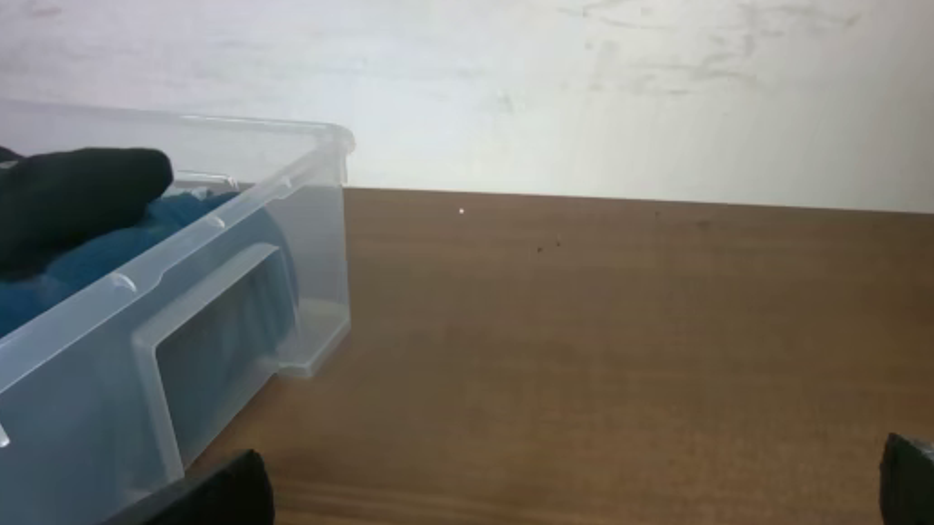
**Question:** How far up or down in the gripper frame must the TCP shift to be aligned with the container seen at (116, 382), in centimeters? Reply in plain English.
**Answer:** The gripper's vertical error to the container seen at (116, 382), expressed in its own frame, is 6.4 cm down.

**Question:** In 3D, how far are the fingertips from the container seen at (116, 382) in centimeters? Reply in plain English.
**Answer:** The Euclidean distance from the gripper fingertips to the container is 21.2 cm.

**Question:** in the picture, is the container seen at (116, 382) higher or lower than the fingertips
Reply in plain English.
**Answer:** In the picture, the container seen at (116, 382) appears higher than the fingertips.

